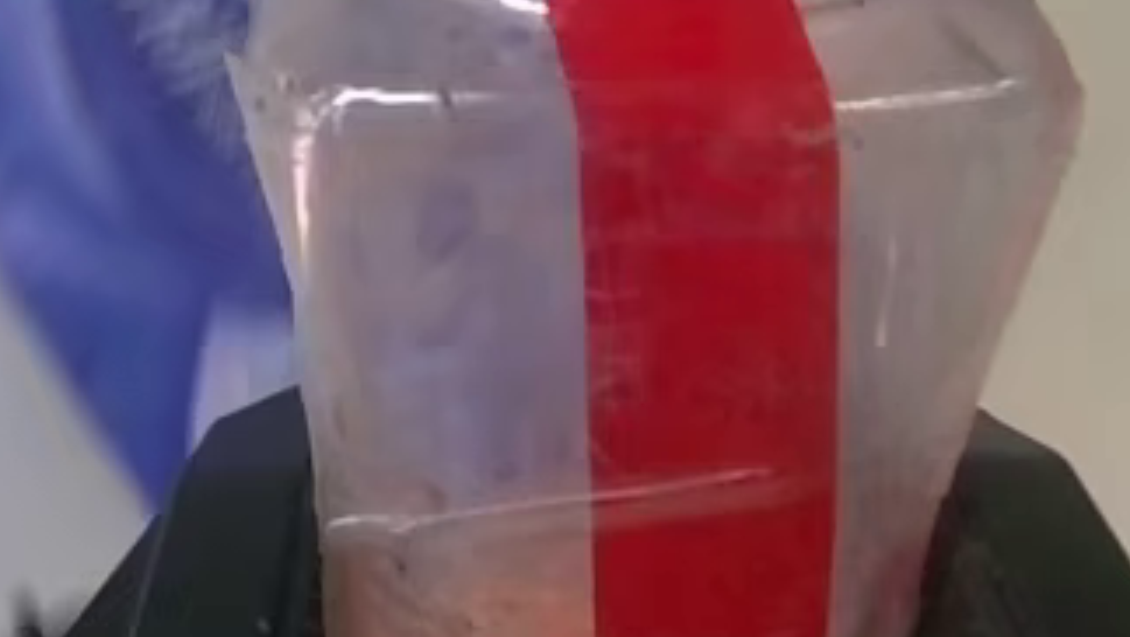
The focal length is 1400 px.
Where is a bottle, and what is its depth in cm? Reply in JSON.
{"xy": [662, 131], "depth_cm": 6.2}
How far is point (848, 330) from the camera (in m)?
0.065
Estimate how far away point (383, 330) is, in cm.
6.7
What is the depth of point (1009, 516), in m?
0.073
